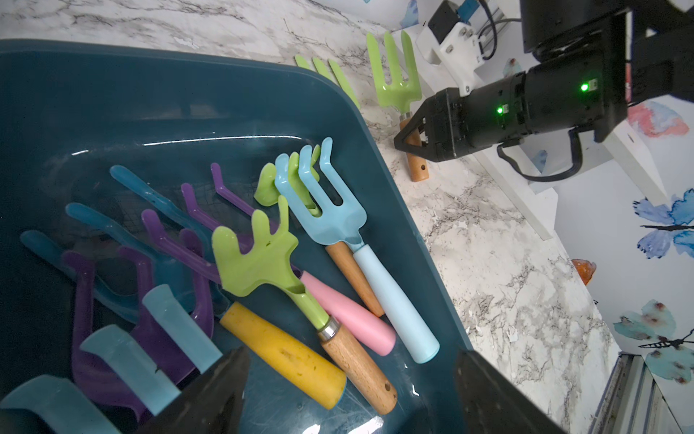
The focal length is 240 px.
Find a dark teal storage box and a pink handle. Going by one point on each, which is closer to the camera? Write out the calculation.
Dark teal storage box: at (99, 100), depth ≈ 15.8 cm
Pink handle: at (374, 333), depth ≈ 21.1 cm
Depths: 15.8 < 21.1
Closer to the camera: dark teal storage box
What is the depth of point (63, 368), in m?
0.136
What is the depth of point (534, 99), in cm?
19.5
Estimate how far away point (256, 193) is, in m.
0.219
